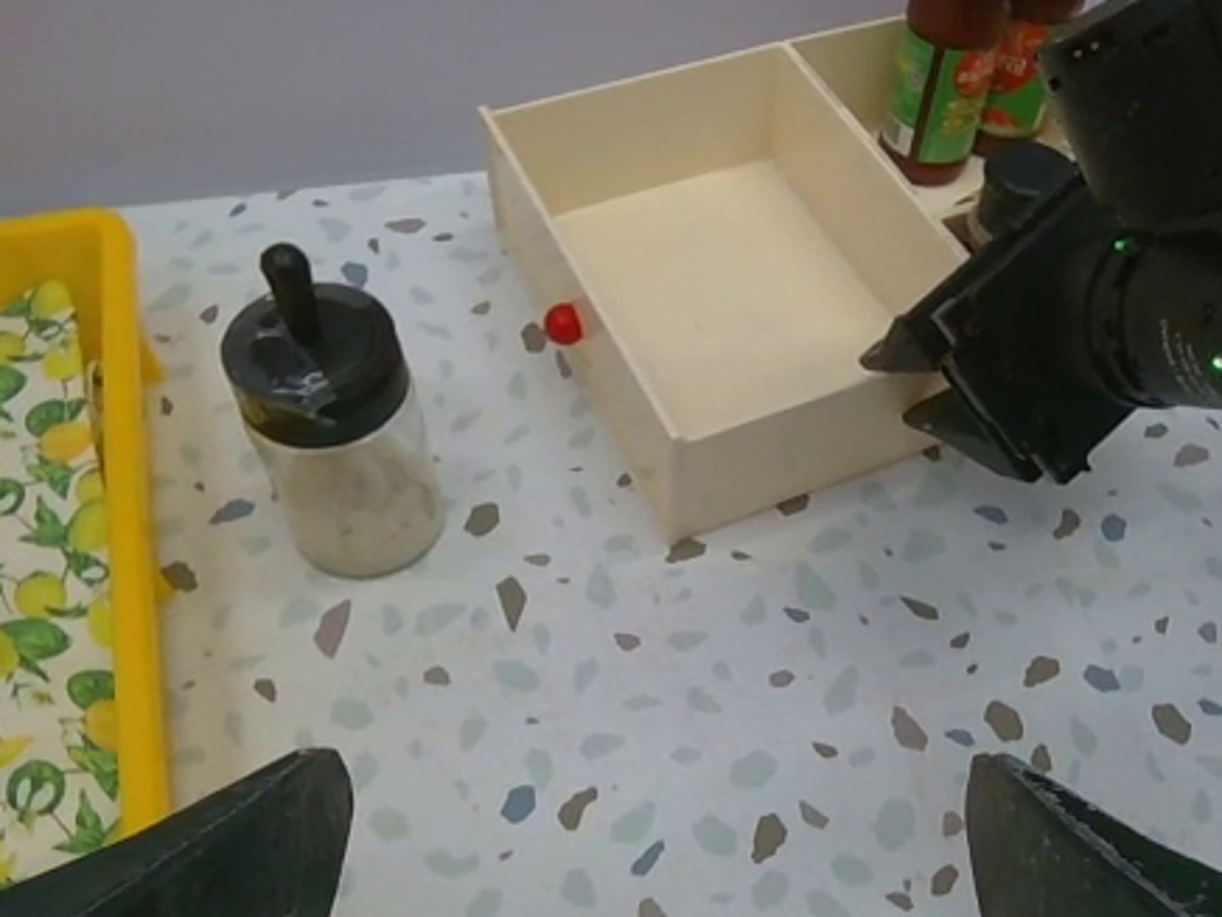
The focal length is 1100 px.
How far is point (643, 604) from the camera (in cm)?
46.9
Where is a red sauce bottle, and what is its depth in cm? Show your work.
Position in the image: (957, 1)
Edges: (904, 36), (992, 55)
Size in the image = sqrt((992 - 904)^2 + (55 - 36)^2) = 90 px
Real size: about 4.6 cm
Distance from the camera = focal length * real size / size in the image = 1100 * 4.6 / 90 = 56.2 cm
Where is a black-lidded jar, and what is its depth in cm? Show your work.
Position in the image: (315, 363)
Edges: (249, 438), (410, 381)
Size in the image = sqrt((410 - 249)^2 + (438 - 381)^2) = 171 px
Real size: about 6.2 cm
Distance from the camera = focal length * real size / size in the image = 1100 * 6.2 / 171 = 39.9 cm
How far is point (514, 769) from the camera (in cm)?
42.6
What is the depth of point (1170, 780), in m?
0.44
